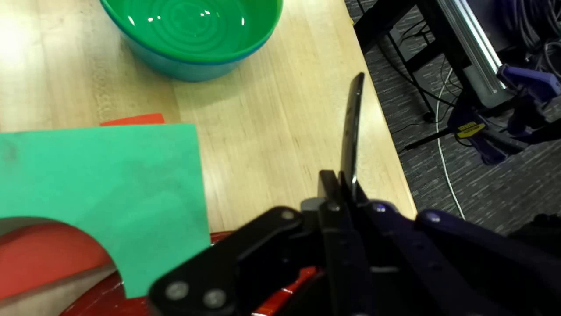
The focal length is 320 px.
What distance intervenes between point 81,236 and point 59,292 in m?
0.062

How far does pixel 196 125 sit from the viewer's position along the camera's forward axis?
0.801ft

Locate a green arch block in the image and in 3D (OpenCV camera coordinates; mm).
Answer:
(101, 166), at (-79, 4, 142)

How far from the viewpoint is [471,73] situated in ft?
1.736

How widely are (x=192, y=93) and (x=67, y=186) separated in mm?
132

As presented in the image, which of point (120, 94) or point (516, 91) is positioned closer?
point (120, 94)

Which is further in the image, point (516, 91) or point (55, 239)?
point (516, 91)

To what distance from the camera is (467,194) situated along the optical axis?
171.1cm

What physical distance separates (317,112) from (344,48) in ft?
0.258

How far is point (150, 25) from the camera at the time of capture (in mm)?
239

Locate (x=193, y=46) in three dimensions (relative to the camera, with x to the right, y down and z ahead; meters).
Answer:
(-0.067, -0.085, 0.245)

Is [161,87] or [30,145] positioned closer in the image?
[30,145]

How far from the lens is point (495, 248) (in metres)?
0.102

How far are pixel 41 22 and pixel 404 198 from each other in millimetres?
315

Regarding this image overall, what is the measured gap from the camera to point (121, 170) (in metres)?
0.145

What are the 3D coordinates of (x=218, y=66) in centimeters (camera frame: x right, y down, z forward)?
(-4.0, -5.9, 20.6)

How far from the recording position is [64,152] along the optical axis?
0.140 metres

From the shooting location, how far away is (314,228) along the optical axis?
0.396 ft
